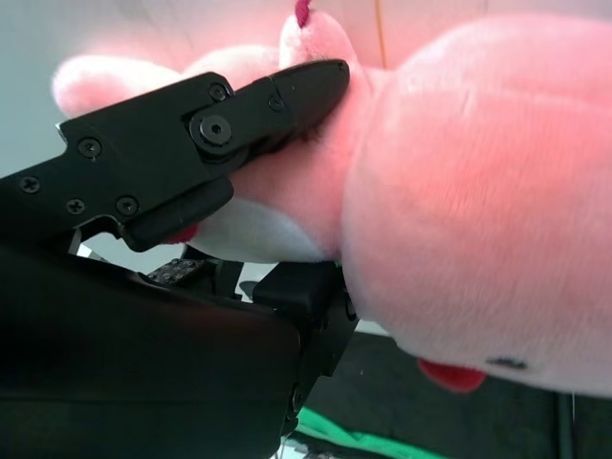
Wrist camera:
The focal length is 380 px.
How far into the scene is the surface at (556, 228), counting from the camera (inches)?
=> 2.9
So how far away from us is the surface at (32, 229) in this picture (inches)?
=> 2.4
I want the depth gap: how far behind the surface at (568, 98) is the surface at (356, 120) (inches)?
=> 0.9
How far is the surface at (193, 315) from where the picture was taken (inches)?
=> 2.6
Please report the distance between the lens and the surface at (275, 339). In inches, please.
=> 3.1
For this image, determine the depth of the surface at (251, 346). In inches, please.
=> 2.9
